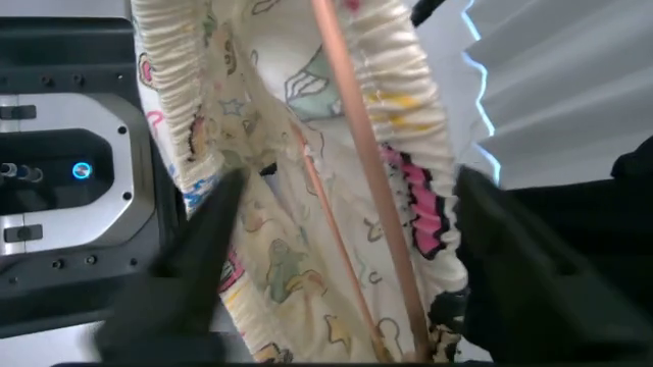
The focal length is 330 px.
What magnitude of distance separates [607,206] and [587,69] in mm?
714

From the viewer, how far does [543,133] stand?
1122 millimetres

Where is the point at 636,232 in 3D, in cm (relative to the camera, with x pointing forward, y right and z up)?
(44.9, 43.0, -6.8)

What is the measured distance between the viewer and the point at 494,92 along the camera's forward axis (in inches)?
51.77

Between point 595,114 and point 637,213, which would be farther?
point 595,114

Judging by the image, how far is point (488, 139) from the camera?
4.317 ft

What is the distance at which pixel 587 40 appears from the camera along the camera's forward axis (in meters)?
0.984

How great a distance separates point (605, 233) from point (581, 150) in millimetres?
686

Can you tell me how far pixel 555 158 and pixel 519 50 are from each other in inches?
16.72

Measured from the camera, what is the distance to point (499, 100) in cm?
128.6

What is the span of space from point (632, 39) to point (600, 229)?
73.4 cm

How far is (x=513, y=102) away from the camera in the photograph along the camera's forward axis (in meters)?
1.233

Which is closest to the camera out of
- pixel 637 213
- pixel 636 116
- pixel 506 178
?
pixel 637 213

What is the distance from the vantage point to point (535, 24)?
1.137m

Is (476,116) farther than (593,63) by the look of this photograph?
Yes

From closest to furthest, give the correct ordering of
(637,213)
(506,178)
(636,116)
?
(637,213)
(636,116)
(506,178)

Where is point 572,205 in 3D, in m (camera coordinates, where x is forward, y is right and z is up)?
(0.554, 0.421, -0.037)

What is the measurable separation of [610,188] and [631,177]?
0.029m

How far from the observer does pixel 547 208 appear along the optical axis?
59.3cm

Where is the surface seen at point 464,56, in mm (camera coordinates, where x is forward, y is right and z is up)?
(1399, 598, 539)

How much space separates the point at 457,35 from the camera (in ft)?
4.547

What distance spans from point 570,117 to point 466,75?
18.91 inches
